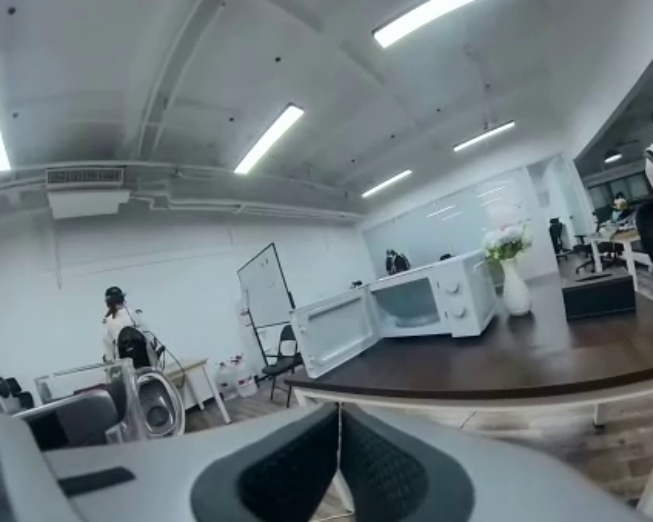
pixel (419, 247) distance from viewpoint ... 597.9 centimetres
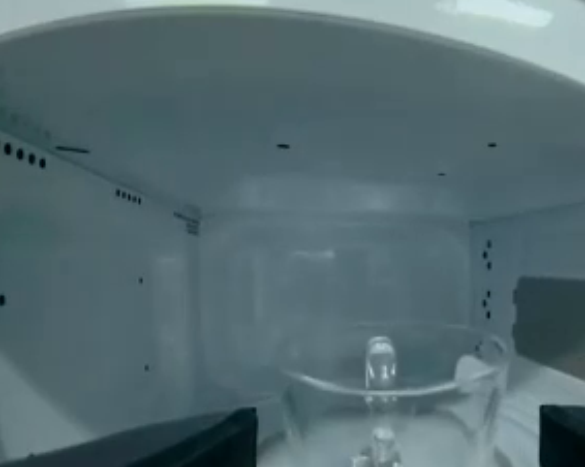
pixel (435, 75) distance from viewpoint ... 7.7 centimetres
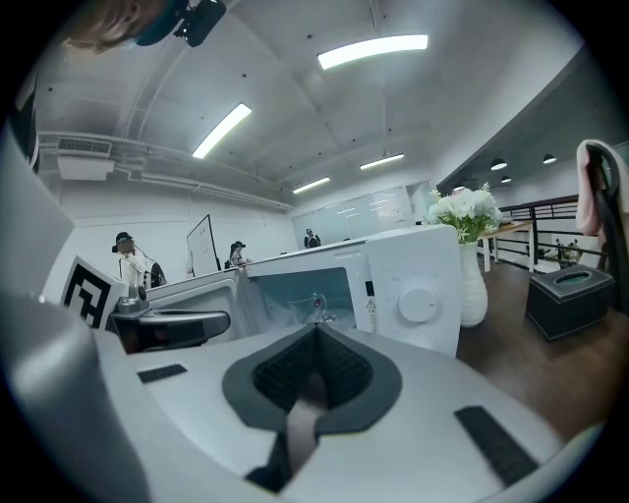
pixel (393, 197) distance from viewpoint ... 474.5 centimetres
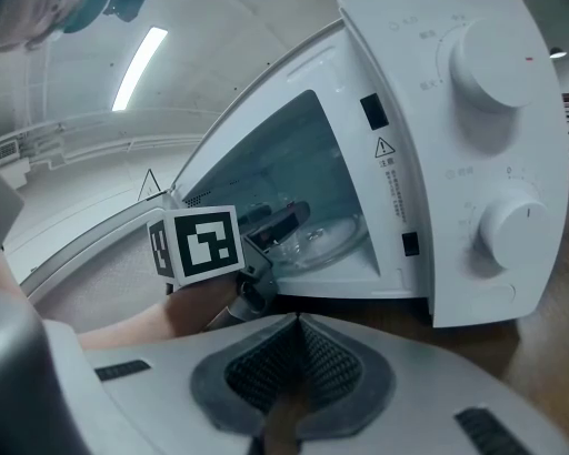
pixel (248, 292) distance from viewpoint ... 20.3 centimetres
